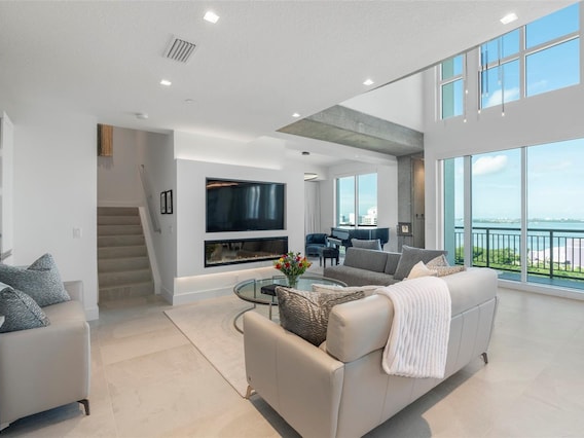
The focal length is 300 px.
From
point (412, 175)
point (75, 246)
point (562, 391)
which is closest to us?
point (562, 391)

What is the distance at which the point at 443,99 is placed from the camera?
6264 mm

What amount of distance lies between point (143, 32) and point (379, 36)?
5.32 feet

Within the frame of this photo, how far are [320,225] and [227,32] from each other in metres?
8.29

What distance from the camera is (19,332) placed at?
182 cm

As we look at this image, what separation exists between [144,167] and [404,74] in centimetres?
506

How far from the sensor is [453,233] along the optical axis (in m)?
6.05

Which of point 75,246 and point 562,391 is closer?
point 562,391

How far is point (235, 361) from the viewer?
262 cm

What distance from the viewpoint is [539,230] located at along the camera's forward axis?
4914 mm

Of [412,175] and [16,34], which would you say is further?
[412,175]

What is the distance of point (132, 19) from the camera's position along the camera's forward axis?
1933 millimetres

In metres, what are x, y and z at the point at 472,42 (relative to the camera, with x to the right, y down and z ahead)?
(1.35, -1.32, 2.19)

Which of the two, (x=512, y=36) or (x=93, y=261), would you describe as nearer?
(x=93, y=261)

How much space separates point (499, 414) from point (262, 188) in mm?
4092

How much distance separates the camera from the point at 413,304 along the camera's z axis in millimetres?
1604

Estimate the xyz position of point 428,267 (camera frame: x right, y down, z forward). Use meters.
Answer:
(1.21, 0.43, 2.62)

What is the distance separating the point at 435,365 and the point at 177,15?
2.61 meters

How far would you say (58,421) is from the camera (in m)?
1.95

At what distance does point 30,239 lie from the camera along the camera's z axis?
355cm

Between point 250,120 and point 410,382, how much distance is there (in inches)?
133

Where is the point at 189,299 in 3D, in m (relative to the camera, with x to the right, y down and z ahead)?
(-1.49, 1.18, 4.49)

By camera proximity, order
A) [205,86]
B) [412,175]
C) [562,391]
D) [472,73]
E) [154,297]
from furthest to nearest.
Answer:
[412,175] > [472,73] > [154,297] > [205,86] > [562,391]
